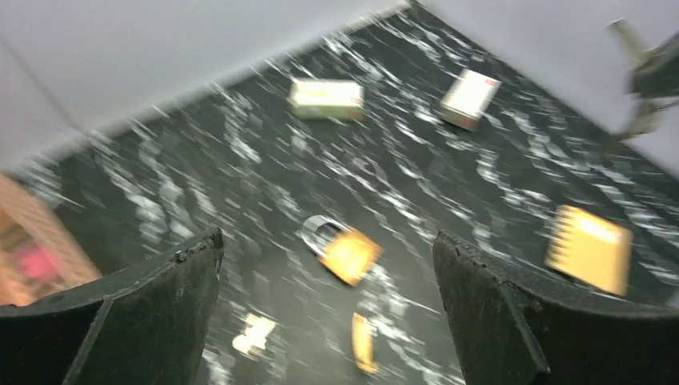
The padlock at 347,254 has a width of 6 centimeters.
The longest visible dimension of the padlock at 347,254 is 11 centimeters.
The depth at the yellow spiral notepad is 48 centimeters.
The physical width of the yellow spiral notepad comes out to 11 centimeters.
